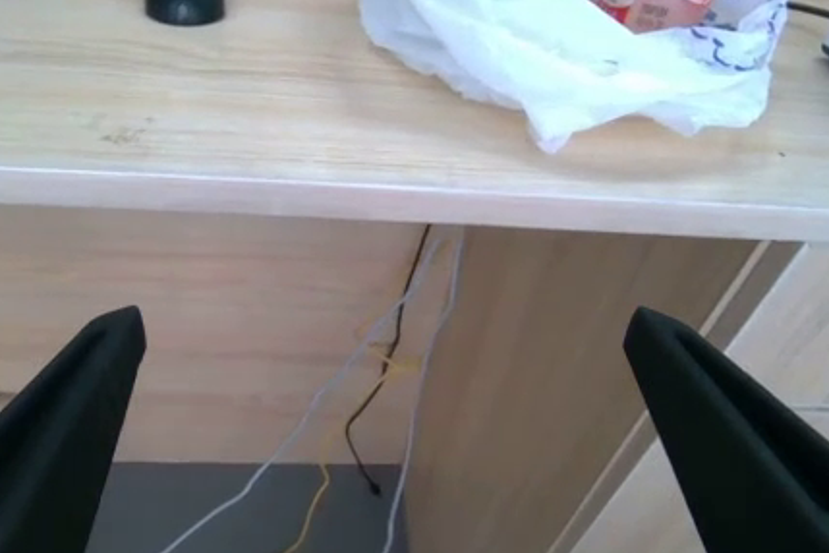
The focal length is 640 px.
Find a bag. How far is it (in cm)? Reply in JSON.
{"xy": [530, 51], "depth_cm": 29.7}
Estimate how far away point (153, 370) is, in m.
1.09
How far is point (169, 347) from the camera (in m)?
1.05
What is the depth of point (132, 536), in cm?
117.2
